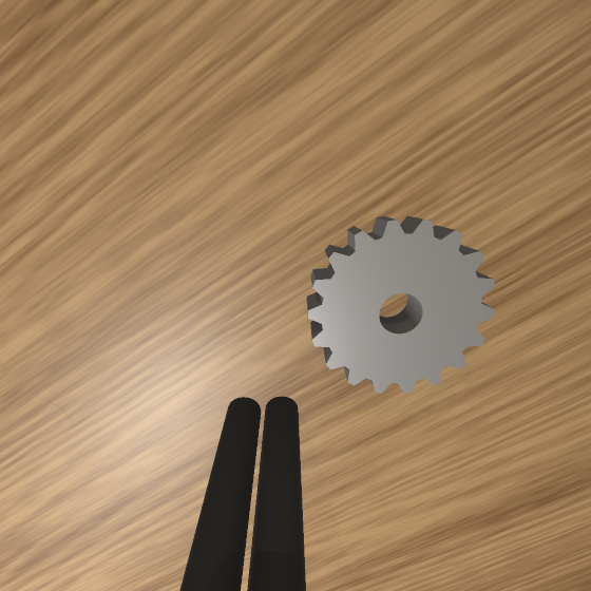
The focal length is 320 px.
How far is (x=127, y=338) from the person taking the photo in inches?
4.54

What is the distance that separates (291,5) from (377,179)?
5.0 cm

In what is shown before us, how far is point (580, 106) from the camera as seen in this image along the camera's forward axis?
92mm

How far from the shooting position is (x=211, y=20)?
0.09 metres

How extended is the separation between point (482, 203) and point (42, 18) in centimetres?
13.5

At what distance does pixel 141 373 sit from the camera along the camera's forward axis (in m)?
0.12

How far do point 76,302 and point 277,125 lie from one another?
8.9cm

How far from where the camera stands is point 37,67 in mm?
90

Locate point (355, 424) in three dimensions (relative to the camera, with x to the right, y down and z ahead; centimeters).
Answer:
(2.3, 5.0, 12.6)

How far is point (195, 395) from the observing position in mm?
122

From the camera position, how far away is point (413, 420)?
12.5 cm

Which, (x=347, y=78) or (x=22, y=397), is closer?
(x=347, y=78)

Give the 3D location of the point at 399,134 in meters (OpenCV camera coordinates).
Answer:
(0.030, -0.047, 0.095)

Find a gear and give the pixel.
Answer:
(421, 321)

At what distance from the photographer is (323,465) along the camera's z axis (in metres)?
0.13

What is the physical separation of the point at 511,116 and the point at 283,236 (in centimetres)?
7.4

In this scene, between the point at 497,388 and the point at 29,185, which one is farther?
the point at 497,388
